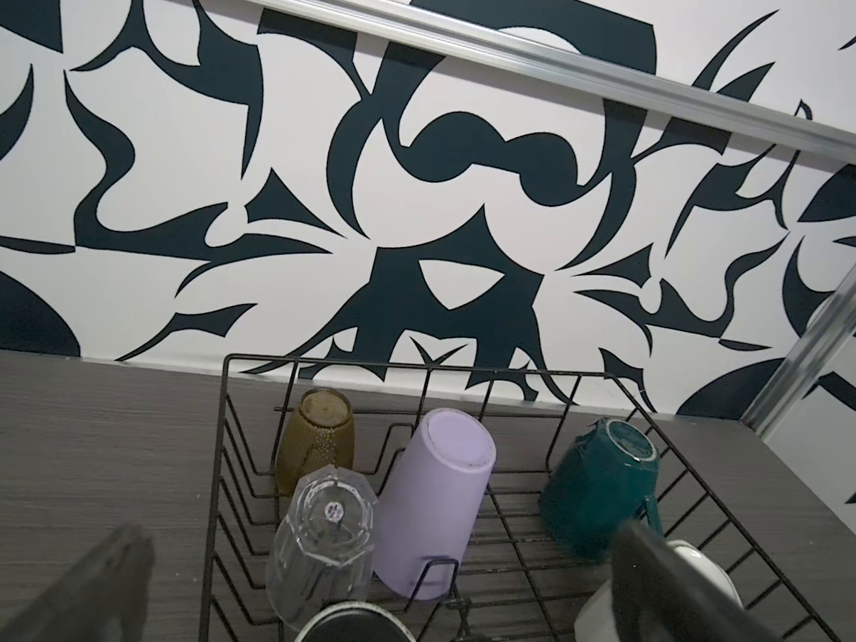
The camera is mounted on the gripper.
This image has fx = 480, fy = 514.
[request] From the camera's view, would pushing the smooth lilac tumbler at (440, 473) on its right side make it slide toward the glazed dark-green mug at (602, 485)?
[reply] no
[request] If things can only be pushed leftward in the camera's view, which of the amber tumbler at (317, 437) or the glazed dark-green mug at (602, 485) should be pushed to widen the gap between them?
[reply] the amber tumbler
